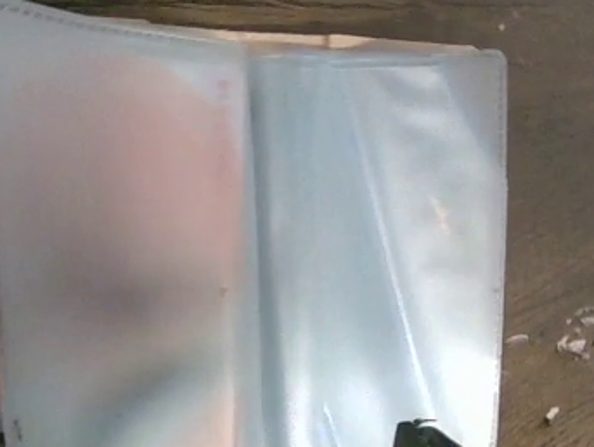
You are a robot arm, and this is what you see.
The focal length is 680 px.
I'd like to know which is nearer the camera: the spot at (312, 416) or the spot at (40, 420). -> The spot at (40, 420)
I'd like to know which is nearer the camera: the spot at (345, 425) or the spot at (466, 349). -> The spot at (345, 425)
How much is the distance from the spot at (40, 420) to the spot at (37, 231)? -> 2.6 cm
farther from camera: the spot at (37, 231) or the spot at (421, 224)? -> The spot at (421, 224)
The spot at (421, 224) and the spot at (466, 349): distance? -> 3.6 cm
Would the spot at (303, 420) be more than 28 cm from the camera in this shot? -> Nope
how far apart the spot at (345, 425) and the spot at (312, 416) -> 1.0 cm
